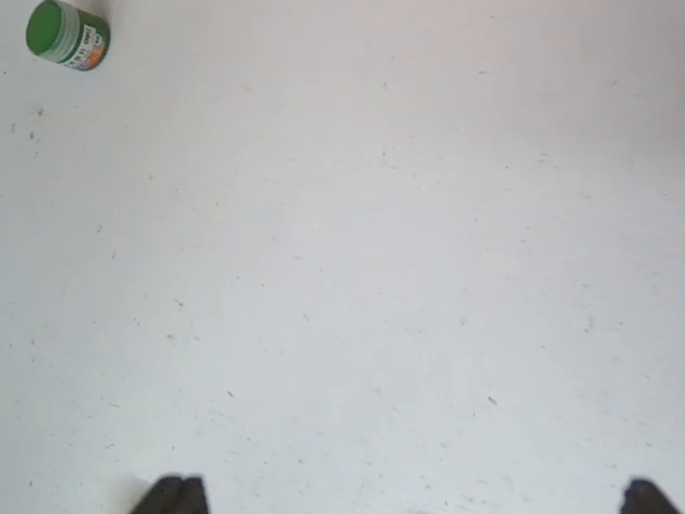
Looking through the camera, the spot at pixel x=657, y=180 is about 24.6 centimeters away.
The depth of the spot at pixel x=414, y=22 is 30.3 centimeters.
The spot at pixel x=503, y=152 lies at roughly 27.9 centimeters from the camera.
